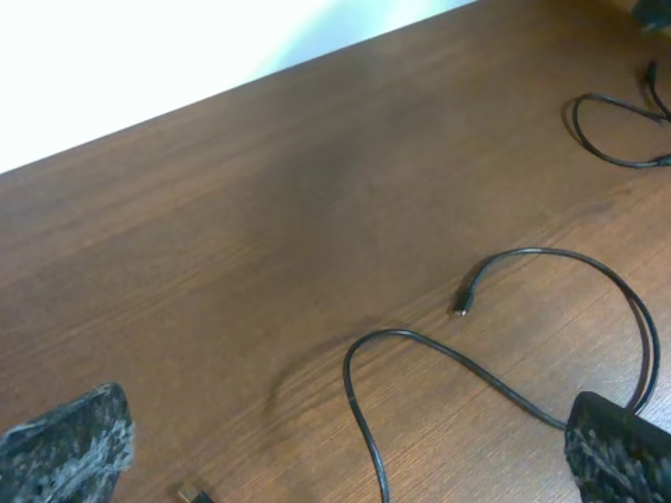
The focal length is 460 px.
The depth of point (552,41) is 721 millimetres.
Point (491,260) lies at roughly 480 millimetres from the camera.
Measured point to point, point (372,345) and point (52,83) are 428 millimetres apart.
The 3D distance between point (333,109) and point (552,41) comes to 407 millimetres.
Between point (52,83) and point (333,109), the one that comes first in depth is point (52,83).
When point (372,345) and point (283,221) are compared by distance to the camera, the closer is point (372,345).
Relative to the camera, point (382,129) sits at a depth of 589 millimetres.
